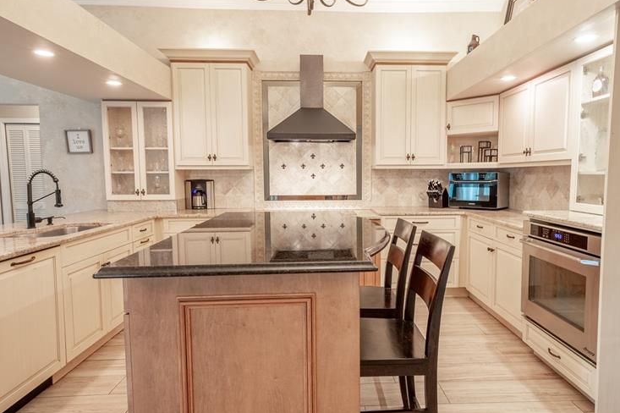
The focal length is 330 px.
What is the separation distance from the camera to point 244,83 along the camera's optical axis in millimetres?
3513

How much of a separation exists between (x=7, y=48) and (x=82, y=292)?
5.35 feet

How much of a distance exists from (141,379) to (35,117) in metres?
5.50

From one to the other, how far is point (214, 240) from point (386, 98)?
9.36 feet

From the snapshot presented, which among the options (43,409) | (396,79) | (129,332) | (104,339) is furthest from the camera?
(396,79)

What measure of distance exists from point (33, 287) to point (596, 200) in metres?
3.59

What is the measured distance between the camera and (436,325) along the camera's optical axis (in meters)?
1.25

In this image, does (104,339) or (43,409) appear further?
(104,339)

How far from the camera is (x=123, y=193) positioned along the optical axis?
12.0 ft

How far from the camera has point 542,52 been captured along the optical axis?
2237mm

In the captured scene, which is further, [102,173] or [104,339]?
[102,173]

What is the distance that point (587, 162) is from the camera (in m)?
2.30

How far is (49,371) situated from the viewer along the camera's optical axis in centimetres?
200

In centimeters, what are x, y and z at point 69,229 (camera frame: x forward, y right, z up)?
(263, -192, -18)

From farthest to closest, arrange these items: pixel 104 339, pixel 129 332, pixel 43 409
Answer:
1. pixel 104 339
2. pixel 43 409
3. pixel 129 332

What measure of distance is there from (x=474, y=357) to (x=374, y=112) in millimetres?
2564

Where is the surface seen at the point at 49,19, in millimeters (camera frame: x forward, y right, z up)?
(1901, -1541, 1105)

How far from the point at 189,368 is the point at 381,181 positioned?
3251 mm

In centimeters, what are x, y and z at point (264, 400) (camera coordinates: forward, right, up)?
(116, -16, -68)

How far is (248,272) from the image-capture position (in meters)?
1.01

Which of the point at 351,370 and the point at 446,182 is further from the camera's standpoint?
the point at 446,182

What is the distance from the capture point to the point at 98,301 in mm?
2452

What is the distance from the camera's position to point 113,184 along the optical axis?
3.62 meters
